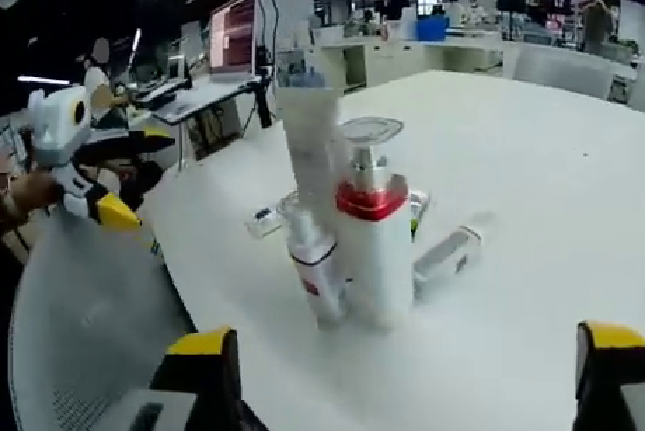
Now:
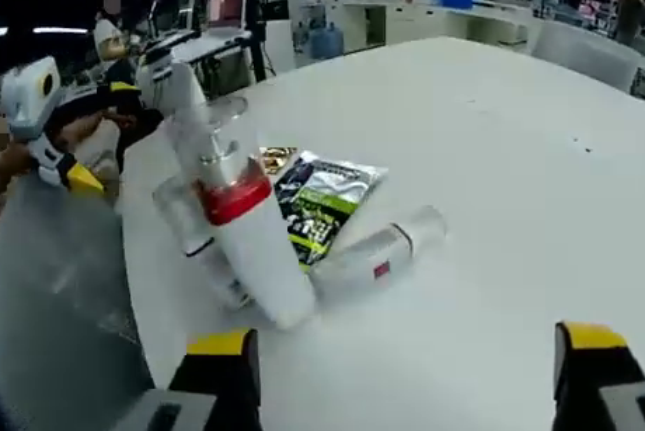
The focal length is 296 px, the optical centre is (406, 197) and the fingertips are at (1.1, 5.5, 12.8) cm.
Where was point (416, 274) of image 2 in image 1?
[480, 272]
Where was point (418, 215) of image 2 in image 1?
[476, 218]
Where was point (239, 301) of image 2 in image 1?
[341, 308]
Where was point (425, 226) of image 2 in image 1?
[486, 226]
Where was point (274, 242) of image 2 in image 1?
[399, 242]
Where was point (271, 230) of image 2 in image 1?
[399, 232]
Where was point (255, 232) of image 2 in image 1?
[389, 233]
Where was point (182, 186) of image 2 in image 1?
[311, 197]
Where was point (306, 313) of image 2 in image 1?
[406, 311]
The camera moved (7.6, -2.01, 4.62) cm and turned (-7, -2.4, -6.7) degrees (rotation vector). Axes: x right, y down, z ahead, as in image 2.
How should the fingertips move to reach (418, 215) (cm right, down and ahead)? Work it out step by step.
Match in image 1: (476, 218)
Lens distortion: small
Without the rotation = (476, 218) rotated by (7, 2.4, 6.7) degrees = (488, 191)
Parallax in x = 488 - 418 = 70 px
Pixels from centre = 488 - 406 = 82 px
Depth = (focal length × move right - pixels from centre × move ahead) / parallax = (296 × 7.6 - 82 × 4.62) / 70 = (2249.6 - 378.84) / 70 = 1870.76 / 70 = 26.7 cm
Right of the camera = (x - centre x) × depth / focal length = (418 - 406) × 26.7 / 296 = 1.1 cm
Down from the camera = (y - centre y) × depth / focal length = (215 - 197) × 26.7 / 296 = 1.6 cm
From the fingertips = (right, down, depth) - fingertips = (1.1, 1.6, 26.7) - (1.1, 5.5, 12.8) = (0.0, -3.9, 13.9) cm
Is that point where the fingertips would close? no
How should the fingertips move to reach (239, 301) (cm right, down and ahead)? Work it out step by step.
Match in image 1: (341, 308)
Lens distortion: too large to triangulate
Depth by eye ≈ 19.4 cm
Right of the camera ≈ -13.1 cm
Down from the camera ≈ 8.1 cm
From the fingertips = (right, down, depth) - fingertips = (-13.1, 8.1, 19.4) - (1.1, 5.5, 12.8) = (-14.2, 2.6, 6.6) cm
Is that point where the fingertips would close? no
